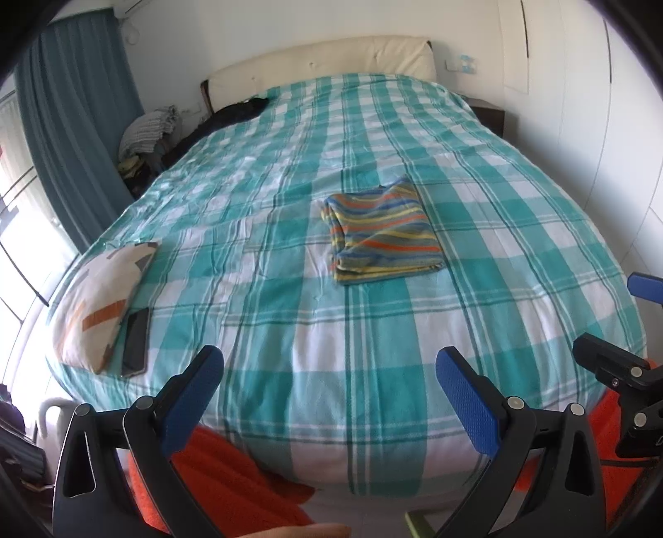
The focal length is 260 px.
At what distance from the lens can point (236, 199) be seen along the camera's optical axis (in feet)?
2.218

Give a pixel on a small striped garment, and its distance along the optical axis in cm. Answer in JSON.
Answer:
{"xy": [383, 234], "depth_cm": 42.1}

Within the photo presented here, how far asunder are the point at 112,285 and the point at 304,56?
1.684 metres

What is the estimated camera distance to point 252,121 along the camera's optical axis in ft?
4.291

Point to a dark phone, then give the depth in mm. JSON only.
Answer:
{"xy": [136, 342], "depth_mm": 398}

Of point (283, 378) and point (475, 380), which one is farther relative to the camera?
point (283, 378)

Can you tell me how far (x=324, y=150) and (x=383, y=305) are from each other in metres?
0.688

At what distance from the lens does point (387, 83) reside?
1197mm

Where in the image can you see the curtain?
(84,117)

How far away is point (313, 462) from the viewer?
0.870 feet

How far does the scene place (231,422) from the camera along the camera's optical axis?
29.1 cm

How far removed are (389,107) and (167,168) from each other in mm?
1701

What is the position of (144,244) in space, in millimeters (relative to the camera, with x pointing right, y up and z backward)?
(-497, 82, -562)

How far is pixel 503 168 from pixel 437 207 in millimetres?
312

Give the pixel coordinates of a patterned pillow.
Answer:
(104, 298)

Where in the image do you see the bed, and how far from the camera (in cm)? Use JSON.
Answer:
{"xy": [373, 352], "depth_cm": 32.1}

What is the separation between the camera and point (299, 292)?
41.4cm

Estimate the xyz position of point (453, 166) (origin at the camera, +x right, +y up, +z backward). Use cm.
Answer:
(33.9, 29.3, -59.3)

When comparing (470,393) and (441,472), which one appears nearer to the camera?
(470,393)

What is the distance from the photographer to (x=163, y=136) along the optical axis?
1615mm

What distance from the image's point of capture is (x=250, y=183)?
2.415 ft
